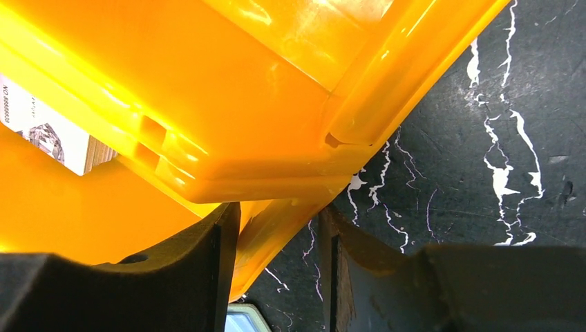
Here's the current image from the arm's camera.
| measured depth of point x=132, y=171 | 194 mm |
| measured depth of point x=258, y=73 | 112 mm |
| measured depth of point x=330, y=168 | 103 mm |
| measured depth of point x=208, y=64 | 96 mm |
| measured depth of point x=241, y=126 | 84 mm |
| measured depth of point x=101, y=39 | 75 mm |
